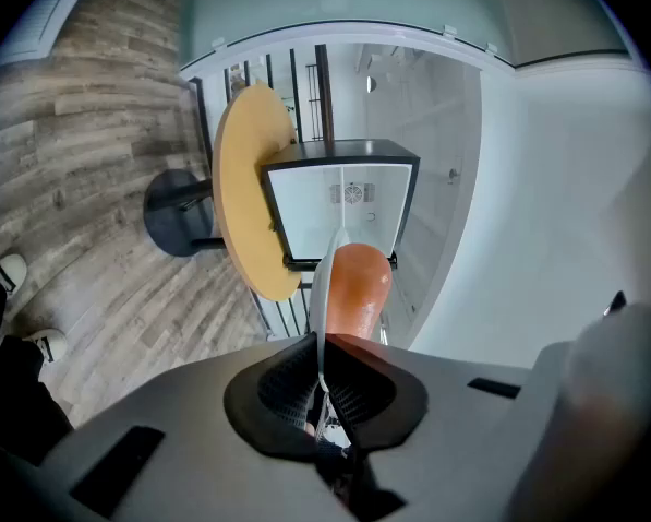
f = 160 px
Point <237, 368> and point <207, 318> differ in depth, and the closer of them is point <237, 368>.
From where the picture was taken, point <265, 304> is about 180 cm away.
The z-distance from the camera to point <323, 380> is 10 cm.
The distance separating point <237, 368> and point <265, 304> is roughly 191 cm.
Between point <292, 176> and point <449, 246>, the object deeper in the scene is point <449, 246>.
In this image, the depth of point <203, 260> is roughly 101 cm.
